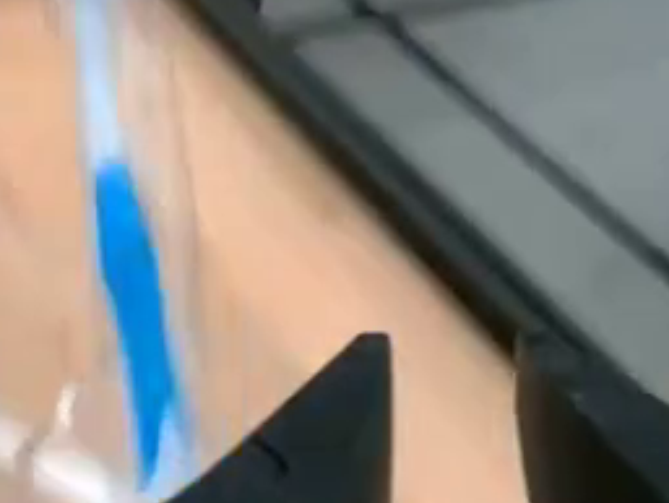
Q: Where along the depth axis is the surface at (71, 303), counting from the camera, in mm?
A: Roughly 268 mm from the viewpoint.
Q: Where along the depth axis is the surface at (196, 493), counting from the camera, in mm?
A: Roughly 66 mm from the viewpoint.
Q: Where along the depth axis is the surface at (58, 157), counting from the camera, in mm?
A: Roughly 313 mm from the viewpoint.
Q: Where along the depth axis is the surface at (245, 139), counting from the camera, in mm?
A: Roughly 342 mm from the viewpoint.
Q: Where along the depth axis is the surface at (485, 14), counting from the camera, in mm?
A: Roughly 2280 mm from the viewpoint.
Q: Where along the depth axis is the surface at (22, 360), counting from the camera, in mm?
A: Roughly 248 mm from the viewpoint.
